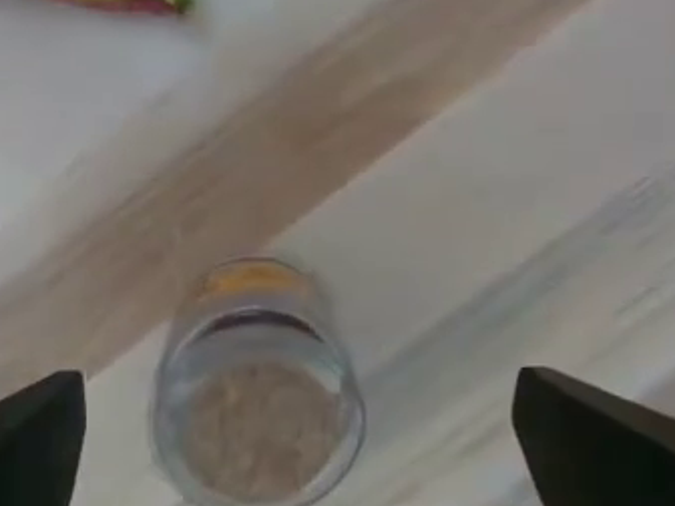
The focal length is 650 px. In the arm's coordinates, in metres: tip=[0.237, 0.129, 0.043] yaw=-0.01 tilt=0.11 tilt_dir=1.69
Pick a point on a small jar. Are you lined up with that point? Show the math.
Small jar: at (258, 406)
Where the gripper would land: (309, 387)
Offset right in the image: about -0.009 m
Offset up in the image: about -0.004 m
Image right, in the arm's axes = (cos(yaw), sin(yaw)) = (cos(-0.01), sin(-0.01)) = (1.000, -0.010)
Image up, in the arm's axes = (-sin(yaw), cos(yaw)) = (0.010, 1.000)
Move = offset right * image right + offset up * image up = -0.009 * (1.000, -0.010) + (-0.004) * (0.010, 1.000) = (-0.009, -0.004) m
Goal = tip + move = (0.237, 0.129) + (-0.009, -0.004) = (0.228, 0.125) m
Length of the move = sqrt((-0.009)^2 + (-0.004)^2) = 0.010 m
Lined up (within 0.02 m)? 0.010 < 0.02, so yes
